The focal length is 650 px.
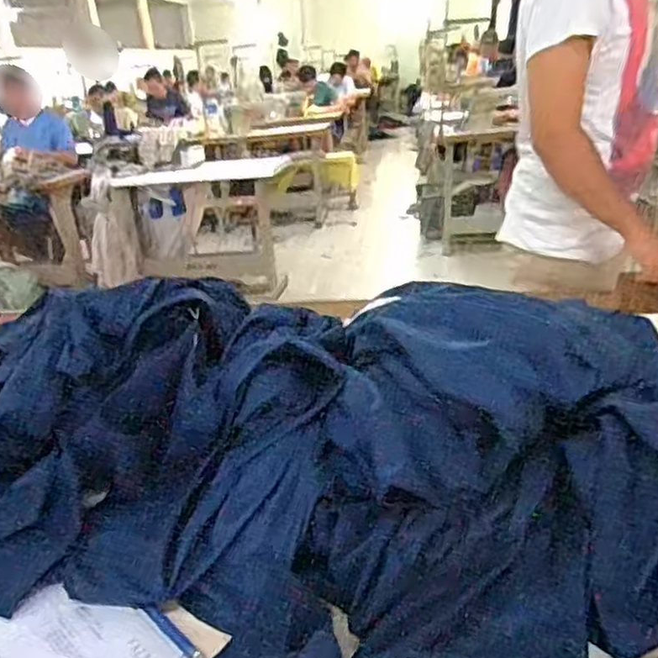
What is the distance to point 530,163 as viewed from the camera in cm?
148.6

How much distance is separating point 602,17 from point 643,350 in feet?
2.525

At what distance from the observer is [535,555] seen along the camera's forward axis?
56.2 centimetres

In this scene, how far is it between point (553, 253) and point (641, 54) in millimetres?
393

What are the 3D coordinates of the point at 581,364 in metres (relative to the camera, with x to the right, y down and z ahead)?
(0.276, 0.044, 0.718)

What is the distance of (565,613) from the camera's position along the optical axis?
1.707 ft

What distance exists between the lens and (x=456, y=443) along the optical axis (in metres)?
0.620

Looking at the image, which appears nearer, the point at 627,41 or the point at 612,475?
the point at 612,475

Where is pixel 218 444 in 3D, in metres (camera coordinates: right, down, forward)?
(-0.120, 0.128, 0.691)

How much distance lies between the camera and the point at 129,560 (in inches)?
24.61

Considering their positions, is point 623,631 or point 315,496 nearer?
point 623,631

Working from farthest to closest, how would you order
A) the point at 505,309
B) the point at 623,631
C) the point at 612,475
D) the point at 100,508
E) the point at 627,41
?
the point at 627,41, the point at 505,309, the point at 100,508, the point at 612,475, the point at 623,631

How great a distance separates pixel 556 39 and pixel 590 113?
155 millimetres

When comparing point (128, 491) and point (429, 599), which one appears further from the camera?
point (128, 491)

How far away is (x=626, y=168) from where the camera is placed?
142.7cm

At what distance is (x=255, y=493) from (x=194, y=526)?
0.229 ft

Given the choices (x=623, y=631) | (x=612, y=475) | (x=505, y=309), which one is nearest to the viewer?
(x=623, y=631)

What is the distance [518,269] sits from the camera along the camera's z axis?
1552mm

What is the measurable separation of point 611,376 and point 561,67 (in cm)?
82.7

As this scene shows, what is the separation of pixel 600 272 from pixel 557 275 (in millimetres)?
90

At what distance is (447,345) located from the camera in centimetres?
70.5

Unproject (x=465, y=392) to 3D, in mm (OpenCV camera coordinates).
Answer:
(137, 68, 655)

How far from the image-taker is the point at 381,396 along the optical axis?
25.41 inches
